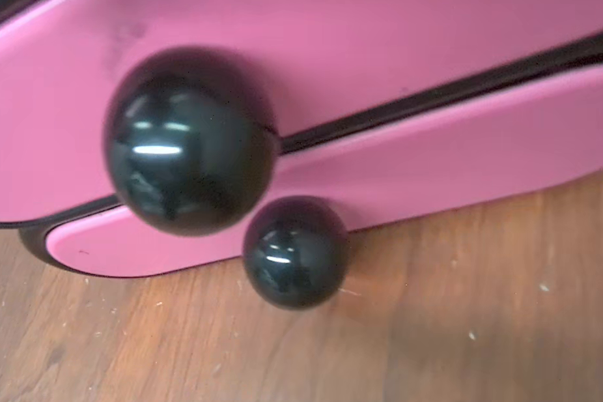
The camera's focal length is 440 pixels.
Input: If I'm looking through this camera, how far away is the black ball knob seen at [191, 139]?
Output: 6.6 cm
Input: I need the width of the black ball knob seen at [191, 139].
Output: 2.9 cm
